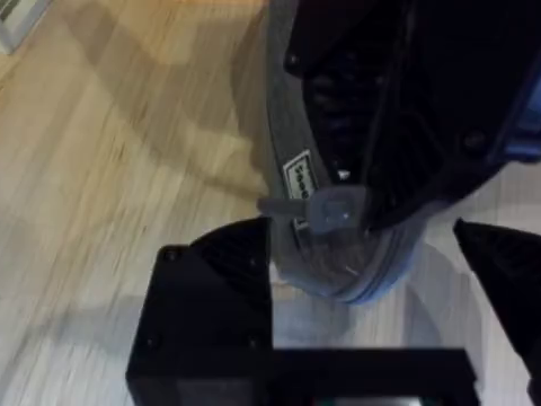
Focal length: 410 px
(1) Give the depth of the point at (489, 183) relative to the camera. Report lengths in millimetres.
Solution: It's 270mm away.
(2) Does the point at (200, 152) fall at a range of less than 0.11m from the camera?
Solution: No.
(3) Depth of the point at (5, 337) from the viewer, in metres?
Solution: Roughly 0.214m from the viewpoint.
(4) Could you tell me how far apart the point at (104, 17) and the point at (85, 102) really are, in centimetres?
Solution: They're about 6.6cm apart.
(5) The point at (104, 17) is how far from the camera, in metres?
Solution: It's about 0.281m away.
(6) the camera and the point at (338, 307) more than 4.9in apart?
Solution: Yes.
